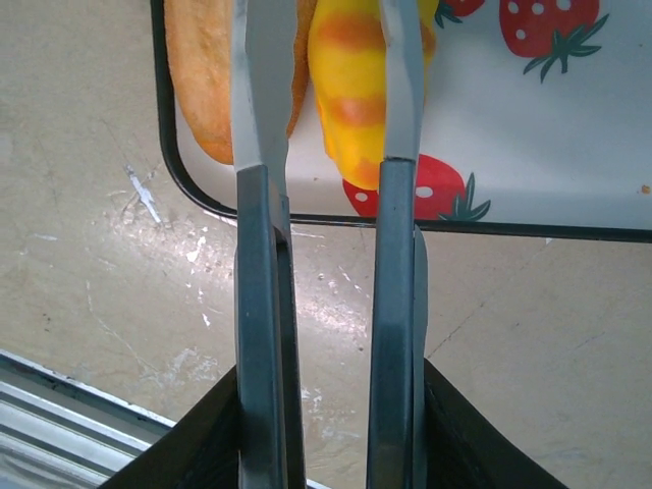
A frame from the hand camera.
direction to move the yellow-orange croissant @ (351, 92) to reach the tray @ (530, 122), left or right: right
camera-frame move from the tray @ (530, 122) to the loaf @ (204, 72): 6.4 inches to the left, 0.5 inches up and 1.4 inches back
